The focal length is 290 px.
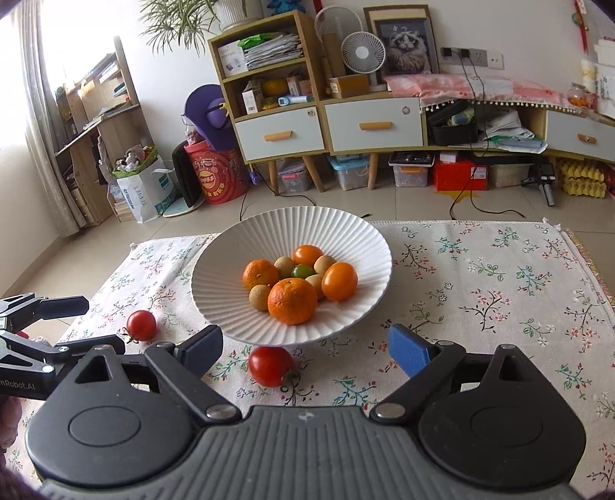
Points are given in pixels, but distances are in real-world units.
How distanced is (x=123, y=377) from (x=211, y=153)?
1358 mm

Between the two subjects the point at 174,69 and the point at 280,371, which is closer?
the point at 280,371

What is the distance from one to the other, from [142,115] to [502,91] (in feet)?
6.25

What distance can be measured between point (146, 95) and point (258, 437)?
1.87 meters

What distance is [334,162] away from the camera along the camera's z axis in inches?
45.94

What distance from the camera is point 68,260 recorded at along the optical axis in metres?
1.48

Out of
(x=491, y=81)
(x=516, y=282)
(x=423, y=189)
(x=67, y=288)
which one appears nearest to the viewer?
(x=516, y=282)

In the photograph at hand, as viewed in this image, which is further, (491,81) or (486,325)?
(491,81)

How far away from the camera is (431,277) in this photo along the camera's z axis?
0.936 feet

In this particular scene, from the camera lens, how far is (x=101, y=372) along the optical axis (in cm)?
6.9

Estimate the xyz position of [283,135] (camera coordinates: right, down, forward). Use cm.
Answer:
(-8.4, -49.9, 105.6)

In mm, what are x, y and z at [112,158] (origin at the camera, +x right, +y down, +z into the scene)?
(-1150, -618, 1347)

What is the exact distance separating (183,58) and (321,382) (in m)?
1.58

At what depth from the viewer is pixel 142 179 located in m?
1.33

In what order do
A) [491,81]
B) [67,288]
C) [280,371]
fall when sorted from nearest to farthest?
[280,371]
[491,81]
[67,288]

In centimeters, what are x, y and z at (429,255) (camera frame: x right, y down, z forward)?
(14.5, -0.7, 31.0)

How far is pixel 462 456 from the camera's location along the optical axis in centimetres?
3.8

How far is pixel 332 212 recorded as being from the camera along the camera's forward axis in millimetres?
353

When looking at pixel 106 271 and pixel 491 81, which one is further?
pixel 106 271

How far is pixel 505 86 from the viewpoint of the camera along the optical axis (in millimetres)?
725

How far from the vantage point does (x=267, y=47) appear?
2.748 ft

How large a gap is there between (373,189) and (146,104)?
1.43 m

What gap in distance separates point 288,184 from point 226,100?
1.562 feet
